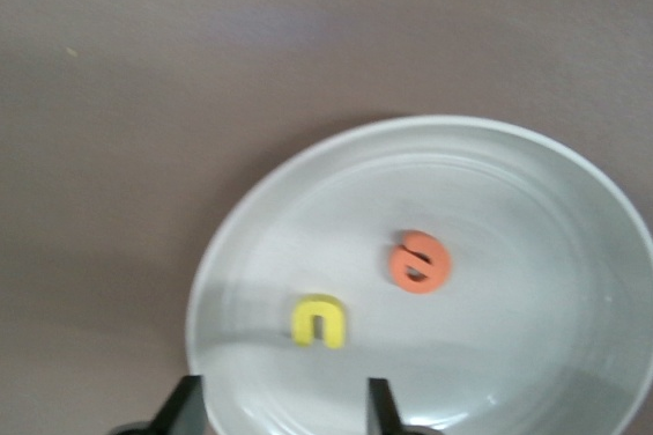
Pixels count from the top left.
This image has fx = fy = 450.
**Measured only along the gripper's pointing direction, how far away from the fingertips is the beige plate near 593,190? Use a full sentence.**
Ignoring sideways offset, the beige plate near 593,190 is ahead of the fingertips along the approach axis by 13 millimetres.

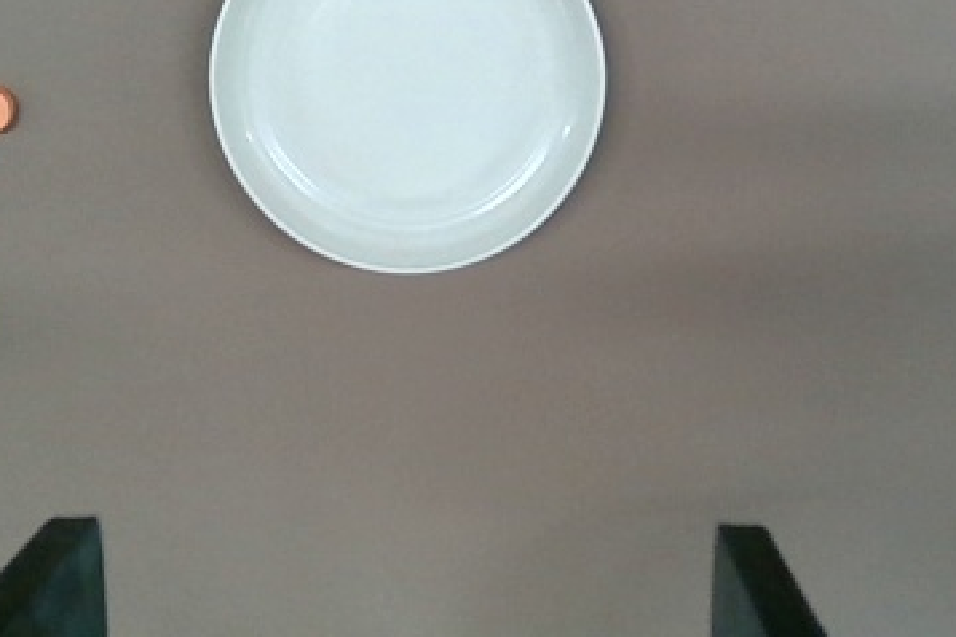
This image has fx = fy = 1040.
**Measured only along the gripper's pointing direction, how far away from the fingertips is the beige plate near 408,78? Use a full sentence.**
Ignoring sideways offset, the beige plate near 408,78 is ahead of the fingertips along the approach axis by 388 millimetres.

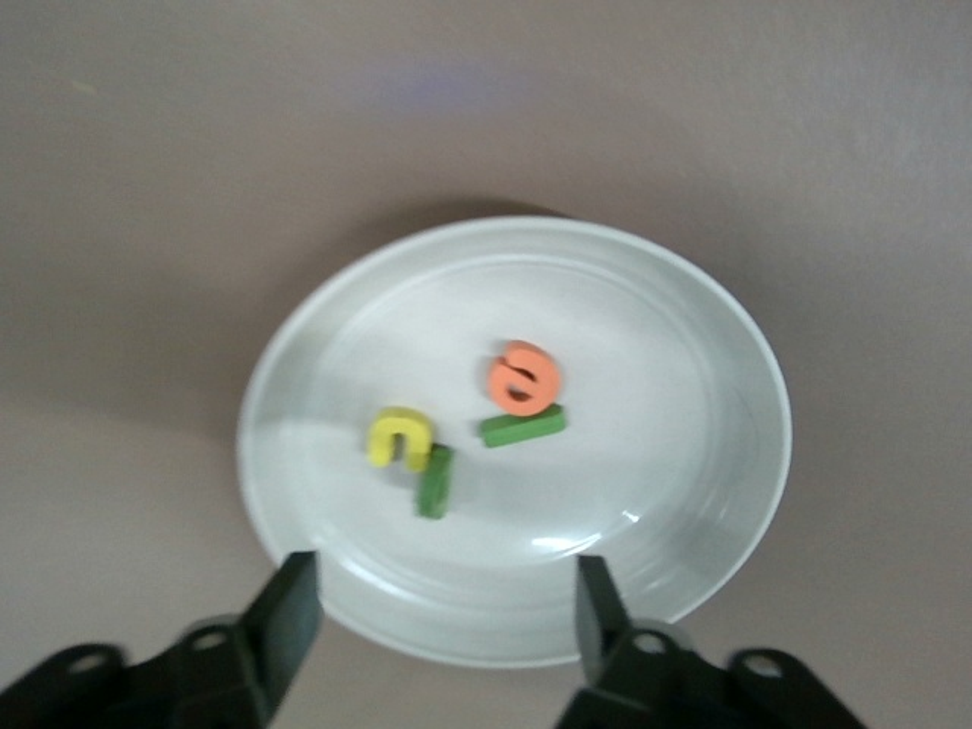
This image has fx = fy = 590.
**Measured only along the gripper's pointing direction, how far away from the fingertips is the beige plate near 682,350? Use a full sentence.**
Ignoring sideways offset, the beige plate near 682,350 is ahead of the fingertips along the approach axis by 55 millimetres.

